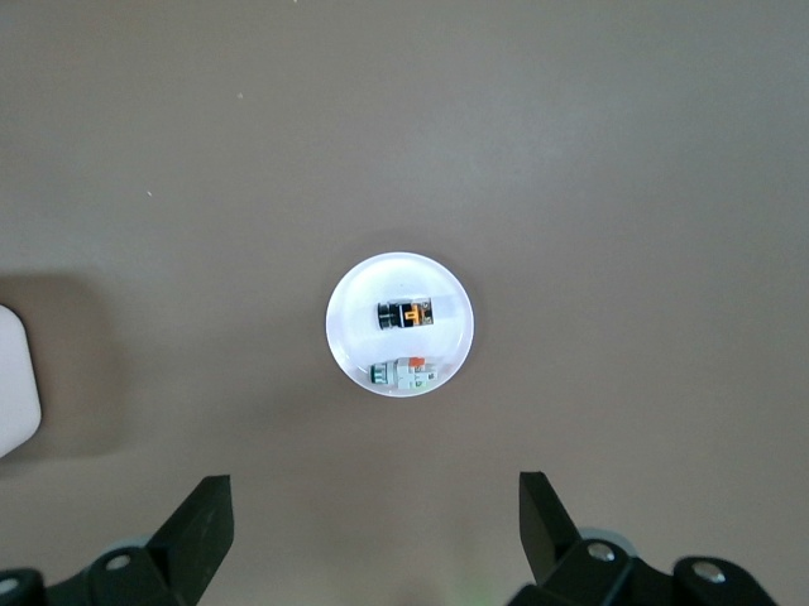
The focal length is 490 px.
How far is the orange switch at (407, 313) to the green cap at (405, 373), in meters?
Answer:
0.074 meters.
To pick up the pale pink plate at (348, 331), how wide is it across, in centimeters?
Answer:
18.8 centimeters.
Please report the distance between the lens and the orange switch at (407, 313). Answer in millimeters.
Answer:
591 millimeters.
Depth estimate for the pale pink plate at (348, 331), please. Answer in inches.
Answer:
24.8 inches.
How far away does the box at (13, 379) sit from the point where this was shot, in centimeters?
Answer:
60.4 centimeters.
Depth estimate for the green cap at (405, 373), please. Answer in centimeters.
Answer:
60.3 centimeters.
